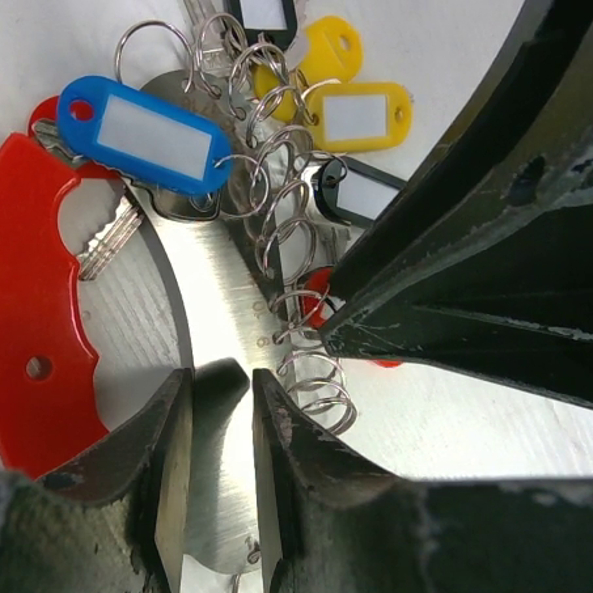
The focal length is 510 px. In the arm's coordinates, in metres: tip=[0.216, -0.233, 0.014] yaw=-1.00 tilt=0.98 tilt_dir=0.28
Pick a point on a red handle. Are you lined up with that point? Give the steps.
Red handle: pixel (34, 354)
Where the gripper would land if lowered straight down: (215, 378)
Offset right in the picture ~ -0.051 m
Offset up in the picture ~ 0.008 m
Picture right, in the arm's axes = (cos(yaw), sin(yaw)) = (cos(-1.00), sin(-1.00)) = (0.540, -0.841)
Picture up, in the arm's axes = (-sin(yaw), cos(yaw)) = (0.841, 0.540)
Move = offset right * picture right + offset up * picture up = -0.051 * (0.540, -0.841) + 0.008 * (0.841, 0.540) = (-0.021, 0.047) m
New position = tip + move = (0.216, -0.233) + (-0.021, 0.047) = (0.195, -0.186) m
Distance to move = sqrt((-0.021)**2 + 0.047**2) = 0.051 m
Lined up (within 0.02 m)? 0.051 >= 0.02, so no
